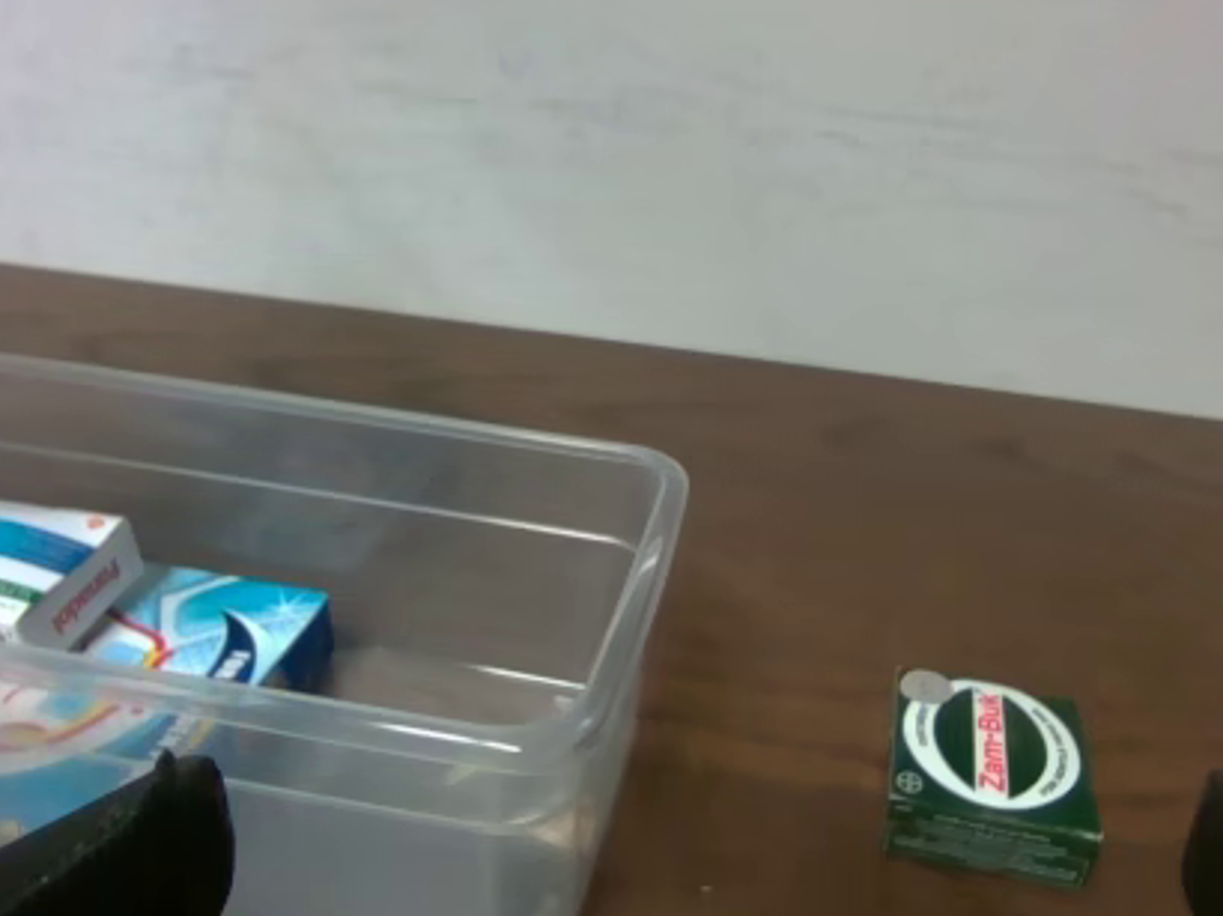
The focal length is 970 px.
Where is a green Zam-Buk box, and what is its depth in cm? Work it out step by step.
Position in the image: (991, 780)
Edges: (893, 759), (1092, 796)
Size in the image = √((1092 − 893)² + (796 − 759)²) = 202 px
True size ≈ 6.0 cm
Distance = focal length × true size / size in the image = 970 × 6.0 / 202 = 28.8 cm
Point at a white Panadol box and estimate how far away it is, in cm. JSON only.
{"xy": [10, 571], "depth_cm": 28.7}
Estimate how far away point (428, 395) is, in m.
0.540
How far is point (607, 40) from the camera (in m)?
0.532
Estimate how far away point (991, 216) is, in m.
0.550
